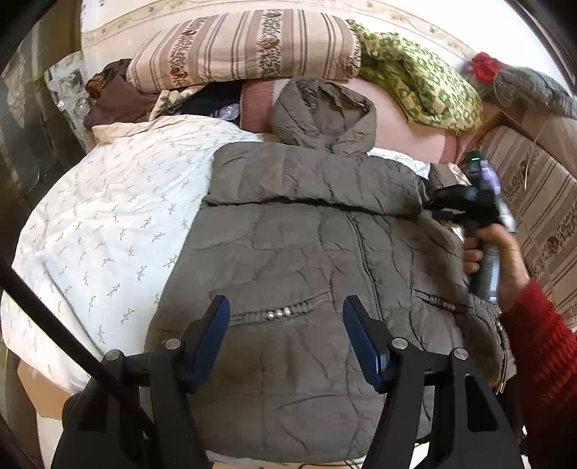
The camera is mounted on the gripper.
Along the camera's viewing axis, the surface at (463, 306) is twenty-five centimetres out.
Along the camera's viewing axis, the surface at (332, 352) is twenty-one centimetres out.
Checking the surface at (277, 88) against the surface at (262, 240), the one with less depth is the surface at (262, 240).
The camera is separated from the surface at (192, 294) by twenty-four centimetres.
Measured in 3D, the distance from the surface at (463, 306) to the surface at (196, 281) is thirty-nine centimetres.
